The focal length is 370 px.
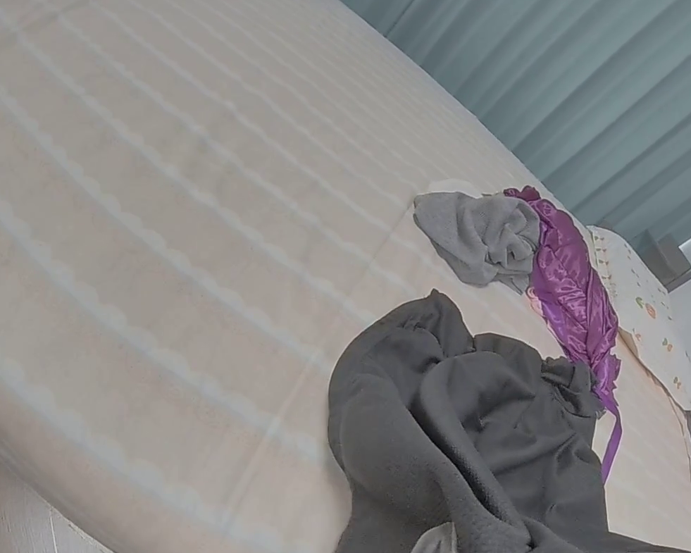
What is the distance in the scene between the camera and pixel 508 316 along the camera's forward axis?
0.525 m

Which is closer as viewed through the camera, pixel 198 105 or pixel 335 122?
pixel 198 105

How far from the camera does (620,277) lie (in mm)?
879

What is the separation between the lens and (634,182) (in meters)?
1.341

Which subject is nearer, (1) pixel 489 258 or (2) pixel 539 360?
(2) pixel 539 360

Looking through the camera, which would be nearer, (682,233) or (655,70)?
(655,70)

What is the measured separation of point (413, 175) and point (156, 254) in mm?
464

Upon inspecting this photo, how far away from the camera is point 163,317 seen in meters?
0.287

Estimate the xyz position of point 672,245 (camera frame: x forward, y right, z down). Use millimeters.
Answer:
(1284, 1500, -223)

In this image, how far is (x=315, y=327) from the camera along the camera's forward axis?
1.138 ft

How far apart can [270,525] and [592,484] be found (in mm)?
354

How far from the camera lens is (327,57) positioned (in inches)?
32.26

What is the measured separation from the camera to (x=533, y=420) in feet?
1.184

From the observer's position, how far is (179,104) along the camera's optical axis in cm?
45.3

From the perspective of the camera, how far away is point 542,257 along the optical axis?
563 mm

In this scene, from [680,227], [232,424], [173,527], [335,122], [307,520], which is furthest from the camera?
[680,227]

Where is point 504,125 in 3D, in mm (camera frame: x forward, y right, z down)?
(1520, 670, -713)

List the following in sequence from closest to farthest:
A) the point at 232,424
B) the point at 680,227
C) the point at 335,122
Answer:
the point at 232,424, the point at 335,122, the point at 680,227

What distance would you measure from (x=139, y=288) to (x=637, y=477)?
754 millimetres

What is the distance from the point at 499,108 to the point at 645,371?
128.6 centimetres

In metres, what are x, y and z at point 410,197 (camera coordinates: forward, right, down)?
(0.591, 0.100, -0.129)

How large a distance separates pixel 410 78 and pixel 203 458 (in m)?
1.166

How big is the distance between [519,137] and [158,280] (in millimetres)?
1643
